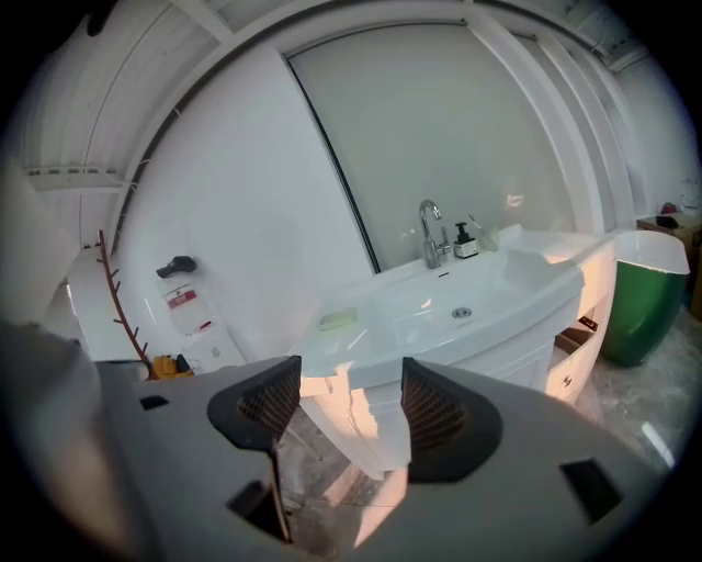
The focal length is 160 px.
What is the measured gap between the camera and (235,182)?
2.438 feet

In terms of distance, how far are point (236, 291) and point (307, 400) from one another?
2.804ft

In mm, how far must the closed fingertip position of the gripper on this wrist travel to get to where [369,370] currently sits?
189

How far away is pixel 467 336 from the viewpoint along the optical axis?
22.8 centimetres

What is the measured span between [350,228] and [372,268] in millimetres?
202

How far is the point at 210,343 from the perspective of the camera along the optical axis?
0.84 metres

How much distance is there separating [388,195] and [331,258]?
43.4cm

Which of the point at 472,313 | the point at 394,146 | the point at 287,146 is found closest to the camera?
the point at 472,313

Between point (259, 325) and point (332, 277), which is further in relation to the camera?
point (259, 325)

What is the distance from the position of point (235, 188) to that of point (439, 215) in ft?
3.34

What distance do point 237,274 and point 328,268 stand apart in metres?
0.58

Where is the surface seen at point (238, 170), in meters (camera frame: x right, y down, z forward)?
(-0.629, -0.601, 0.724)

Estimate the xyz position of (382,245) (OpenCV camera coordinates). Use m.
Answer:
(0.162, -0.171, 0.844)

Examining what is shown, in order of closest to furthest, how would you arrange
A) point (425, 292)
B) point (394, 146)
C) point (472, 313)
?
point (472, 313), point (425, 292), point (394, 146)

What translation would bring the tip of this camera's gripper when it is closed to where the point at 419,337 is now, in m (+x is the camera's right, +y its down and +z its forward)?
(0.225, 0.137, 0.384)

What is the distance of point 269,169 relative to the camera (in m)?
0.70

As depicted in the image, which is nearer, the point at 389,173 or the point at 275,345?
the point at 389,173

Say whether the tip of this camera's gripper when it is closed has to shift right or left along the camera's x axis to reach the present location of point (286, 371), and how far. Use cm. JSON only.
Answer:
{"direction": "left", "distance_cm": 2.7}

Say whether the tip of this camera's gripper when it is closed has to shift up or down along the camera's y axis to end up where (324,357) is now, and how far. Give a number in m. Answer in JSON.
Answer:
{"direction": "down", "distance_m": 0.119}

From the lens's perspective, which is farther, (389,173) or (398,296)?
(389,173)

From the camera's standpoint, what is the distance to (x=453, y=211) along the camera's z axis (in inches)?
29.50

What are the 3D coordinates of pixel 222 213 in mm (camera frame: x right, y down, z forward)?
(-766, -384, 801)

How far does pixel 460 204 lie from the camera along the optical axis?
736 millimetres

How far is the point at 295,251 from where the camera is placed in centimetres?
77.5

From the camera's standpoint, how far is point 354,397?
1.015ft

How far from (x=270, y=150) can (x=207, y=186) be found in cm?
51.4

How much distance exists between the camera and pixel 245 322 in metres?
0.95
